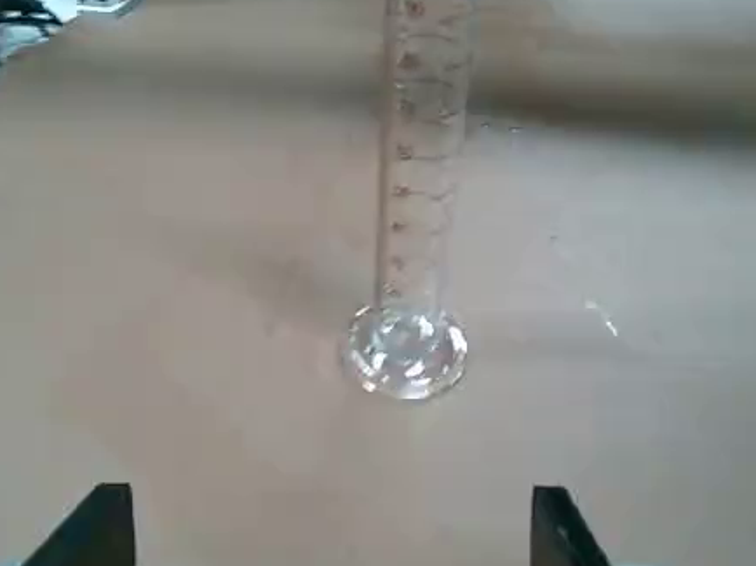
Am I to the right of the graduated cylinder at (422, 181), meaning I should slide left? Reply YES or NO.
NO
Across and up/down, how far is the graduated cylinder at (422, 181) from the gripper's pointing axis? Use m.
right 0.025 m; up 0.073 m
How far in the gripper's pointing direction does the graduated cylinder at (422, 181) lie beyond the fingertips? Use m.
0.099 m
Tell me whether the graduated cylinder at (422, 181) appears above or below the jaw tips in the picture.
above
